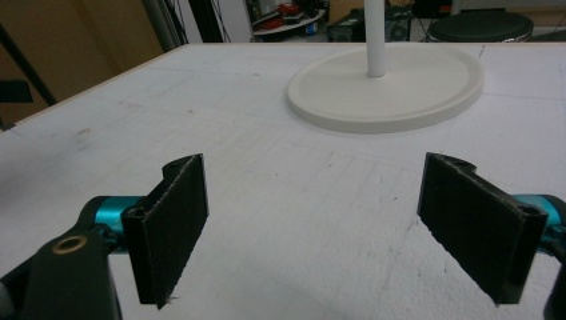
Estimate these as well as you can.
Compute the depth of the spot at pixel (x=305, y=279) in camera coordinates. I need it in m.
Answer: 0.16 m
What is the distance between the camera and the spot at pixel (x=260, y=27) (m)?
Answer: 2.81 m
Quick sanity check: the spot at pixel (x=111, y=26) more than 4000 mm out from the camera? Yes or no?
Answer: no
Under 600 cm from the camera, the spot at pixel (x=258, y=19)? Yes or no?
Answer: yes
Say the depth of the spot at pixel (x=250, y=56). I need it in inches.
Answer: 20 in
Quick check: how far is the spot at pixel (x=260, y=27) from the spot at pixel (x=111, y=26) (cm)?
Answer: 142 cm
